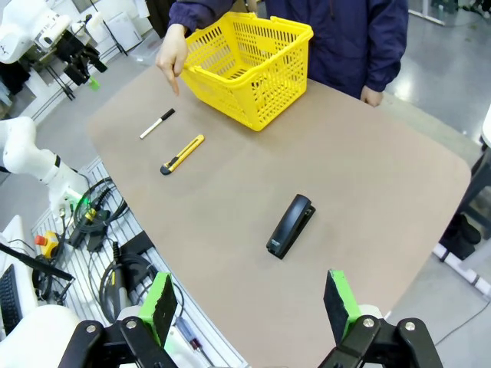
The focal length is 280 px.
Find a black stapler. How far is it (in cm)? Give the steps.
Position in the image: (291, 225)
Edge pixels: (272, 253), (308, 199)
Apparent size = sqrt((308 - 272)^2 + (253 - 199)^2) = 65 px
Physical size: about 11.6 cm
Depth = focal length * physical size / apparent size = 280 * 11.6 / 65 = 50.0 cm
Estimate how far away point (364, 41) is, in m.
0.633
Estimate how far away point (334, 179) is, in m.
0.553
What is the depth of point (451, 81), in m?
1.733
